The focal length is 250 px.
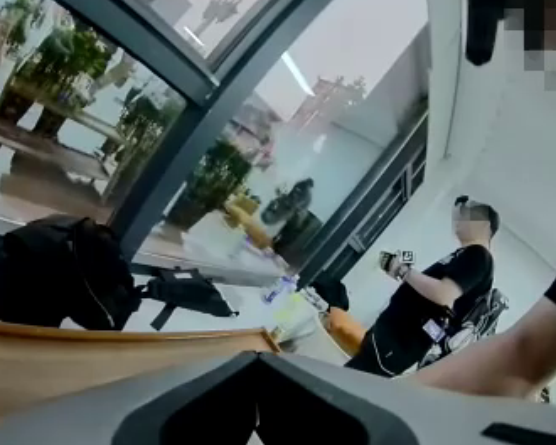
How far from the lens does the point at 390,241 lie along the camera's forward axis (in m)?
2.809

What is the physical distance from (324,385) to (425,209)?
3.167 meters

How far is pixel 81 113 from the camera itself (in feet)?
1.696

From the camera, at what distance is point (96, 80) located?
1.609ft

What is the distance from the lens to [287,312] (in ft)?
4.727

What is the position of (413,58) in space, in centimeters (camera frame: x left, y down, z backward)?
(-82.9, -98.3, -131.2)

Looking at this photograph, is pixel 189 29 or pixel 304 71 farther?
pixel 304 71

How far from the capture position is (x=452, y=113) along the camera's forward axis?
2000 millimetres

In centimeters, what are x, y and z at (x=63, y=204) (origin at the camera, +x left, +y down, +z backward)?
(64.3, -5.9, -61.5)

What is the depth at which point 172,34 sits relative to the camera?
48.2 centimetres

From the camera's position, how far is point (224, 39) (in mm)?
617

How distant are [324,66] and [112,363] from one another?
46.03 inches

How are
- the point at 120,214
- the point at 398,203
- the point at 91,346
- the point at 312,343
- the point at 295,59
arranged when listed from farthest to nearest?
the point at 398,203, the point at 312,343, the point at 295,59, the point at 120,214, the point at 91,346

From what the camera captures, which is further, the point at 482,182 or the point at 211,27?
the point at 482,182

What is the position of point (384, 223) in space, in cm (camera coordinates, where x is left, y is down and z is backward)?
(-118.6, 0.5, -275.1)

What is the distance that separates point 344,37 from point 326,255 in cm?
162.1

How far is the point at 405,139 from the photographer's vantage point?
6.422 feet

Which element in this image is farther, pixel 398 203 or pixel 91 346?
pixel 398 203

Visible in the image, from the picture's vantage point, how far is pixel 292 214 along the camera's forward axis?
164.6 centimetres

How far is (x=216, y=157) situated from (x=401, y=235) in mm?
2498

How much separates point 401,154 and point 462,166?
1323 mm

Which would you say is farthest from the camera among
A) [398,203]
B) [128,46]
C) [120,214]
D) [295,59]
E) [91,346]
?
[398,203]

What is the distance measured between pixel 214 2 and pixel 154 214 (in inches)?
24.53
